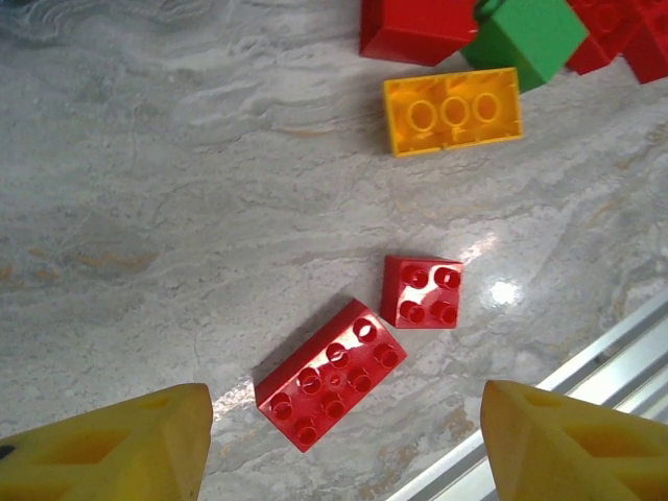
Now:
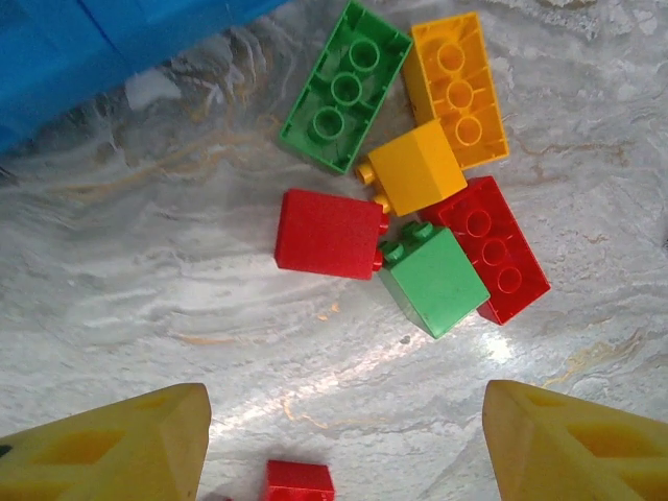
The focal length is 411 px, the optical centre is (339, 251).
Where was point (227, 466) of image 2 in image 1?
[348, 265]
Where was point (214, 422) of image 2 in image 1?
[328, 219]
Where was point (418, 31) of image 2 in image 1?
out of view
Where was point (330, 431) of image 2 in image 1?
[439, 221]
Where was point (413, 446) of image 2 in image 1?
[518, 232]
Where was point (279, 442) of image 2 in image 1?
[394, 235]
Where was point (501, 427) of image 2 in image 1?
on the gripper
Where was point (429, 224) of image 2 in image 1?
out of view
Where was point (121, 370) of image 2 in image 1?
[232, 169]
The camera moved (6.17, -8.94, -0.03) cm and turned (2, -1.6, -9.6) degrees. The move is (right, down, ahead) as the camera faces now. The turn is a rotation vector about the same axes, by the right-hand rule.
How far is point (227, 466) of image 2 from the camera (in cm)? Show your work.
Match in image 1: (348, 265)
Lens distortion: small
Corrected for the turn = (348, 265) rotated by (-2, 1.6, 9.6) degrees = (356, 282)
Shift in y = 282 − 466 = -184 px
Pixels from centre = 282 − 251 = 31 px
Depth = (focal length × move down − pixels from centre × move ahead) ÷ shift = (411 × (-8.94) − 31 × (-0.03)) ÷ (-184) = (-3674.34 − (-0.93)) ÷ (-184) = -3673.41 ÷ (-184) = 20.0 cm
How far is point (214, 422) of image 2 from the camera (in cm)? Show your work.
Match in image 1: (328, 219)
Lens distortion: small
Corrected for the turn = (328, 219) rotated by (-2, 1.6, 9.6) degrees = (344, 233)
Shift in y = 233 − 422 = -189 px
Pixels from centre = 233 − 251 = -18 px
Depth = (focal length × move down − pixels from centre × move ahead) ÷ shift = (411 × (-8.94) − (-18) × (-0.03)) ÷ (-189) = (-3674.34 − 0.54) ÷ (-189) = -3674.88 ÷ (-189) = 19.4 cm
